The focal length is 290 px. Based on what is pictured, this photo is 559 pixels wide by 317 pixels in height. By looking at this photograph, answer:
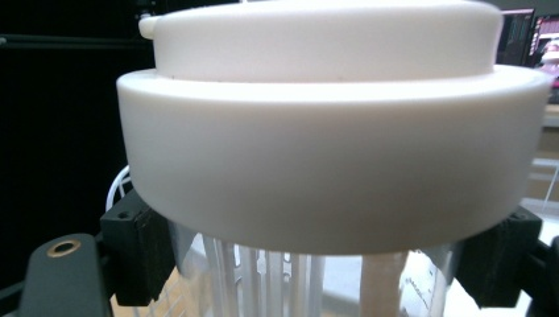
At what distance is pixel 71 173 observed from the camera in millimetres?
931

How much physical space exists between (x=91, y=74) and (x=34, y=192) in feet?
1.400

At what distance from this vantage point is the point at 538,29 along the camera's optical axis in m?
1.409

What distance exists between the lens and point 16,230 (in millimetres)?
788

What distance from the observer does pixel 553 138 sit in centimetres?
127.1

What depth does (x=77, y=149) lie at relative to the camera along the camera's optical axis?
3.116 feet

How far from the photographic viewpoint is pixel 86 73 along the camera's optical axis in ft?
3.194

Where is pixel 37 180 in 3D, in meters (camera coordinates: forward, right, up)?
(0.834, -0.709, -0.065)

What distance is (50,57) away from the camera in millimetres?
858

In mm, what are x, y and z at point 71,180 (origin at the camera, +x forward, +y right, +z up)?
(930, -678, -72)

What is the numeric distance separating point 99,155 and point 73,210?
0.209m

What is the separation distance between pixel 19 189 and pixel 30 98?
25.9 cm

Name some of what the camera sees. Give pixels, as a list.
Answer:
- lid (330, 144)

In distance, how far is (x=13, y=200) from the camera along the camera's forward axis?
2.559 feet
